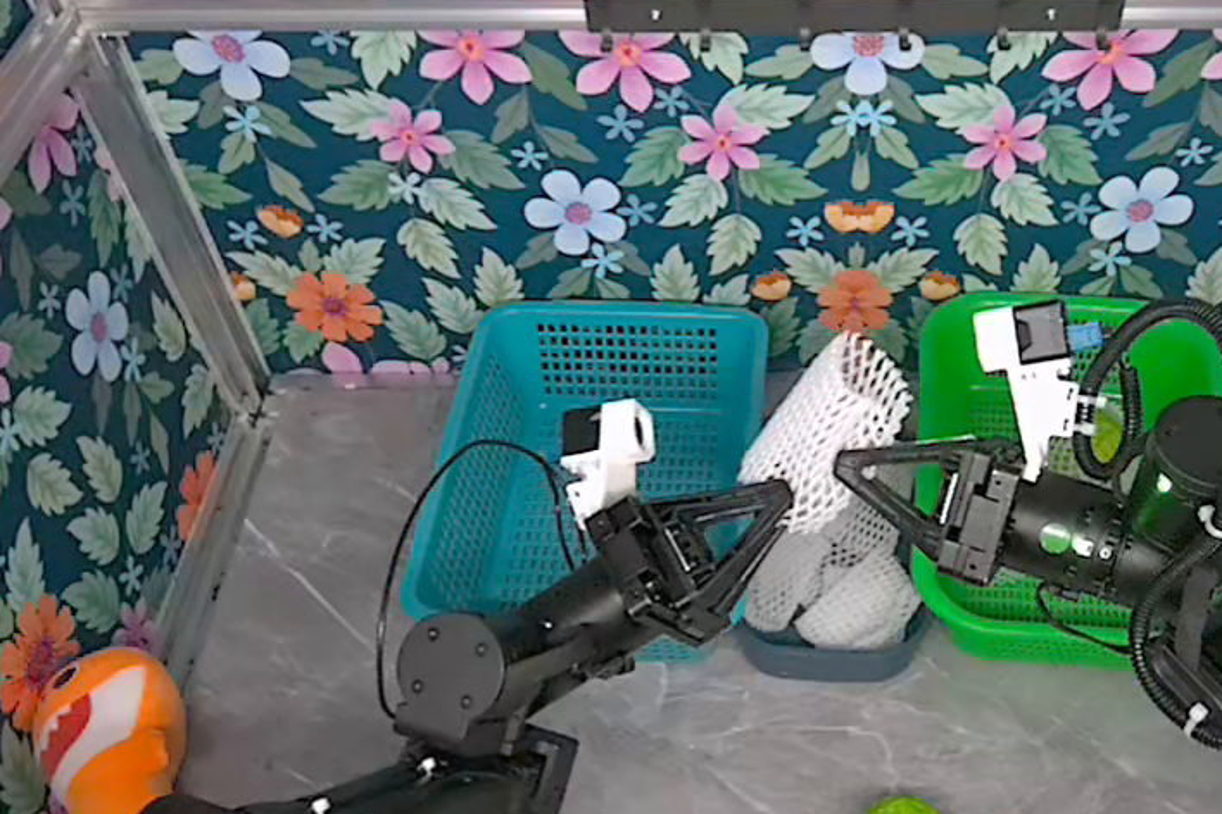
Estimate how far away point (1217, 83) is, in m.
1.023
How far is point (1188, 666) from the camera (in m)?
0.599
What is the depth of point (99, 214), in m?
1.029
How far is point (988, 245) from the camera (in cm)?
114.9
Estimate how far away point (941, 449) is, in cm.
65.5
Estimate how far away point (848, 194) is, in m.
1.106
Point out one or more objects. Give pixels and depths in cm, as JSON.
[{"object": "black hook rail", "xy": [1093, 9], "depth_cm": 93.6}, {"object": "grey bin of nets", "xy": [782, 657], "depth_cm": 102.3}]
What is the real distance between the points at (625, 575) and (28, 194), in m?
0.613
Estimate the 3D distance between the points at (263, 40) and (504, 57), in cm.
18.5
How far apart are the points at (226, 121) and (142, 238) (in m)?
0.137
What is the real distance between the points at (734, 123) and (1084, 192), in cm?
31.3
